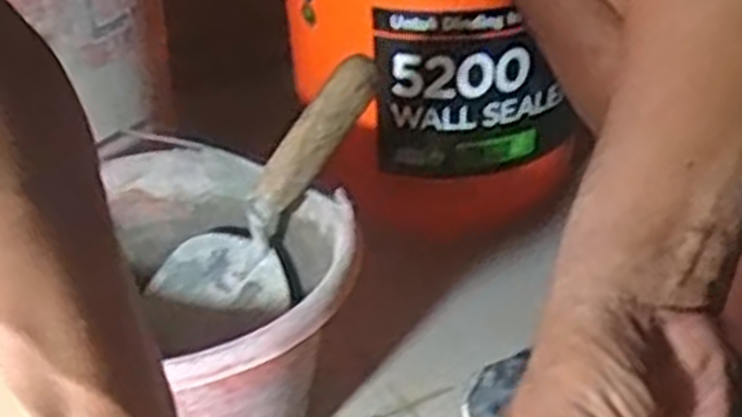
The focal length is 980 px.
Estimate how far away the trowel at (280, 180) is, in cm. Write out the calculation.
Edge pixels: (369, 57), (154, 300)
Real size ≈ 21.6 cm
Size in pixels = √((369 − 154)² + (300 − 57)²) = 324 px
Distance from the camera = focal length × real size ÷ size in pixels = 980 × 21.6 ÷ 324 = 65.3 cm
